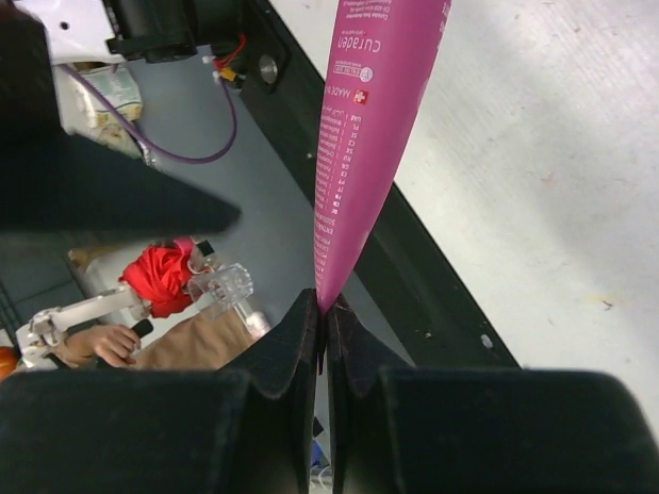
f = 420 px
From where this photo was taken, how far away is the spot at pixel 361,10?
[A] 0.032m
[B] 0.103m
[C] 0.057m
[B] 0.103m

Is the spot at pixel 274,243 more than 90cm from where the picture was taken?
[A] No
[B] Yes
[A] No

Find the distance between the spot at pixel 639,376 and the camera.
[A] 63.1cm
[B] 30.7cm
[B] 30.7cm

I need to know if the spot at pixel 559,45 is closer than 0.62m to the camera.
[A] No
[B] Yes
[B] Yes

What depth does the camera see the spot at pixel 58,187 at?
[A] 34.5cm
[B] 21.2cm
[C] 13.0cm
[C] 13.0cm

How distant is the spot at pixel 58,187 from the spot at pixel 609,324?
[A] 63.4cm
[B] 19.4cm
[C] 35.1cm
[C] 35.1cm

